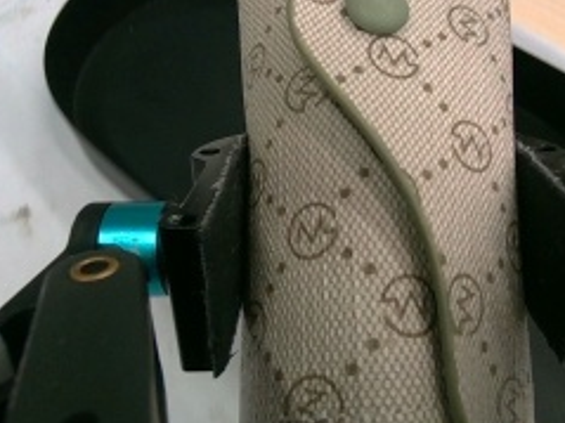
Q1. Which lies at the greater depth: the round snap seen at (377, 5) or pixel (29, 142)?
A1. pixel (29, 142)

Q2. If I'm looking through this camera, how far away is the small beige pouch seen at (381, 180) in centimeters?
A2. 8.6 centimetres

Q3. How far does the camera sit from pixel (320, 421) in centimeters?
A3. 8.0 centimetres

Q4. Range to pixel (98, 220) in centimeters?
A4. 8.6 centimetres

Q5. Nearer to camera: pixel (173, 126), or pixel (327, 386)?
A5. pixel (327, 386)

Q6. How far is the round snap seen at (377, 5) to pixel (29, 142) in centimeters?
A6. 18.7 centimetres

